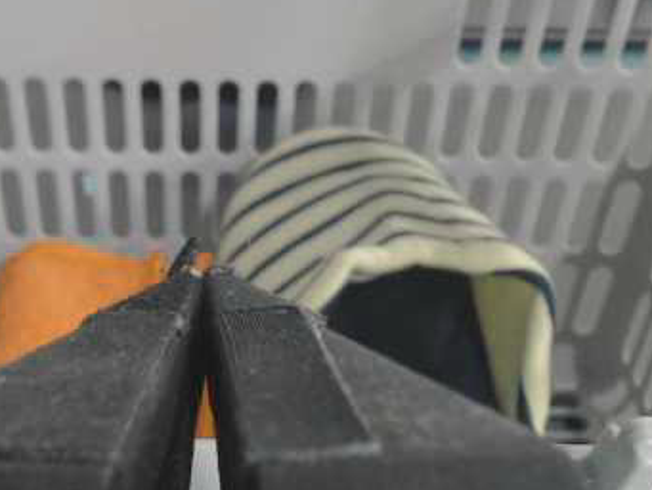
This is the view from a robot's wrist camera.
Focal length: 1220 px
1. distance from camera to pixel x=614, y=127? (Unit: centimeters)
Around 52.4 centimeters.
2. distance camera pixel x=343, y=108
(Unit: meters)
Around 0.492 meters.
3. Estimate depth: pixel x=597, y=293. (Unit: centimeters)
Around 56.4 centimeters.
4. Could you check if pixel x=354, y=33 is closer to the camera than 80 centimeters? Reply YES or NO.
YES.
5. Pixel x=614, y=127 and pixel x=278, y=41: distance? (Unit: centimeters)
Around 15.5 centimeters.
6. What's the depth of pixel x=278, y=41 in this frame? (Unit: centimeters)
Around 46.3 centimeters.
